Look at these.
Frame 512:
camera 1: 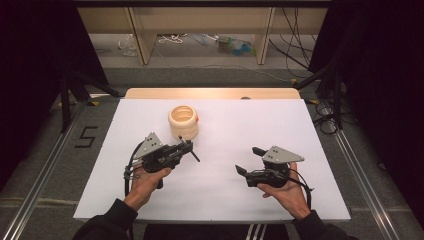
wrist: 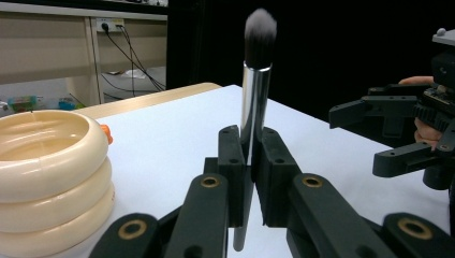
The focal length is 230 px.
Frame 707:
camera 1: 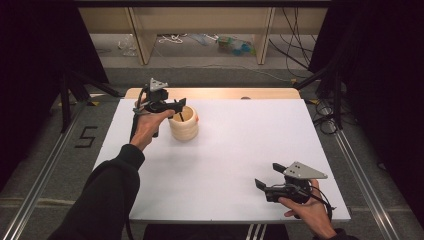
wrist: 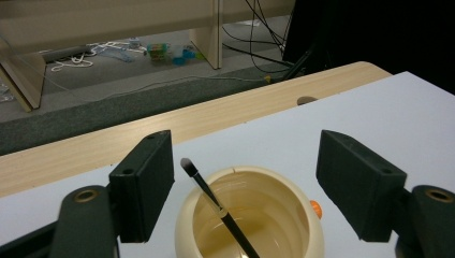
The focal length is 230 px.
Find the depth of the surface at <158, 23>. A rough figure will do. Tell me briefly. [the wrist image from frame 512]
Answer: Around 179 centimeters.
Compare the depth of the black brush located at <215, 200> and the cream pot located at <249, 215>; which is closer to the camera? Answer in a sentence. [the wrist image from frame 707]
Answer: The black brush is closer to the camera.
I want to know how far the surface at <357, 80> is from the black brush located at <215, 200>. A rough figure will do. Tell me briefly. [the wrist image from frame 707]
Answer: About 48 centimeters apart.
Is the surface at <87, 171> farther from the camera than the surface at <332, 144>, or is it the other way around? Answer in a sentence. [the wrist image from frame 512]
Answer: The surface at <332, 144> sits farther back.
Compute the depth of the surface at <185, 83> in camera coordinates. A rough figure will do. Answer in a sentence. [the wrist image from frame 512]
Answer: The depth is 162 centimeters.
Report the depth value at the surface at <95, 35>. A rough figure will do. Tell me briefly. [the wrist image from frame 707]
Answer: Close to 130 centimeters.
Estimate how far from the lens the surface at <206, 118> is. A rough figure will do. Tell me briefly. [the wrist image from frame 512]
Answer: 48 centimeters or so.
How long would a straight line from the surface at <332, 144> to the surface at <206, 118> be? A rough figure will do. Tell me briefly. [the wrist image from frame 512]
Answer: About 26 centimeters, straight-line.
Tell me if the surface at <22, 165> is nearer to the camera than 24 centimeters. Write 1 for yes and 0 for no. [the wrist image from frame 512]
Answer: 1
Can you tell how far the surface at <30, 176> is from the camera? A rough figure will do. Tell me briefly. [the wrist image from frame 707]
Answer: 31 centimeters from the camera.
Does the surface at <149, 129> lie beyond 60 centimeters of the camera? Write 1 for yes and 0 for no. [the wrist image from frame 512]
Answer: 0
